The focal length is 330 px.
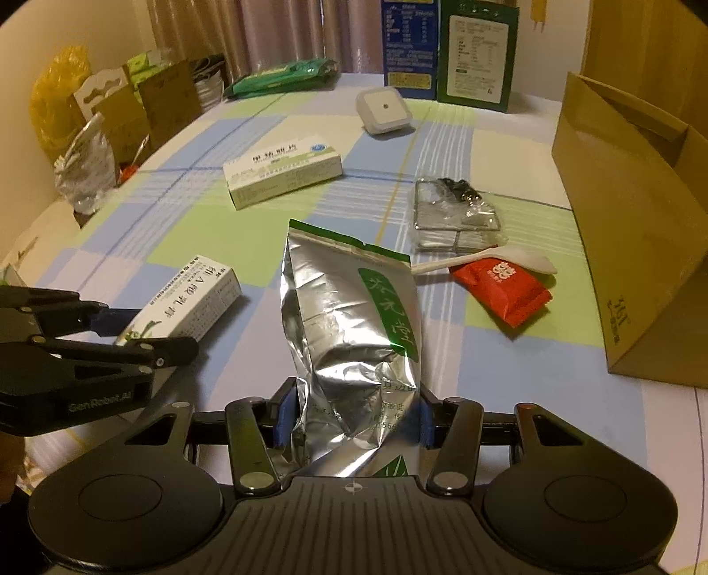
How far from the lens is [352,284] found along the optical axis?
0.132 m

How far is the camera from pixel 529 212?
29.1 centimetres

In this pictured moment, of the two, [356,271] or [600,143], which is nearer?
[356,271]

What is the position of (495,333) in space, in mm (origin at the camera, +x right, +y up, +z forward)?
(97, -18, 210)

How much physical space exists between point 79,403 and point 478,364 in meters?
0.212

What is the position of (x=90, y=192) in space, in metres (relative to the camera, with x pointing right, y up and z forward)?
(-0.899, 0.392, 0.824)

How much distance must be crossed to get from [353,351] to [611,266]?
8.56 inches

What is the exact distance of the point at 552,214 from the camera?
0.946ft

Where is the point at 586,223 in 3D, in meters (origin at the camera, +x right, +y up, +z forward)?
(0.221, 0.078, 0.250)

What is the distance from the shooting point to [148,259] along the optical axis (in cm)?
28.4

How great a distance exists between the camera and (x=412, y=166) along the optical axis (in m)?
0.346

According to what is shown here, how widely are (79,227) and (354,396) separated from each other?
4.088 ft

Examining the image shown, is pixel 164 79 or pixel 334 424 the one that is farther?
pixel 164 79

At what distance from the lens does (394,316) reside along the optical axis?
126mm

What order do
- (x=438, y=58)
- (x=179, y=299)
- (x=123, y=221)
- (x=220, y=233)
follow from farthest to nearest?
(x=438, y=58) → (x=123, y=221) → (x=220, y=233) → (x=179, y=299)

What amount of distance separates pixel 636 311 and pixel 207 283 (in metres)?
0.285

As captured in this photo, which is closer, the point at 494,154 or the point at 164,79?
the point at 494,154

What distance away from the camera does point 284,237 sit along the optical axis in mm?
285

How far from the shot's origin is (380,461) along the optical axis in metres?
0.104

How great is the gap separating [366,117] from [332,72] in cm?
30.9

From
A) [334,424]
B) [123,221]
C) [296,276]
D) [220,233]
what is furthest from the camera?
[123,221]

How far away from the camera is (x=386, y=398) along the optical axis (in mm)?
108
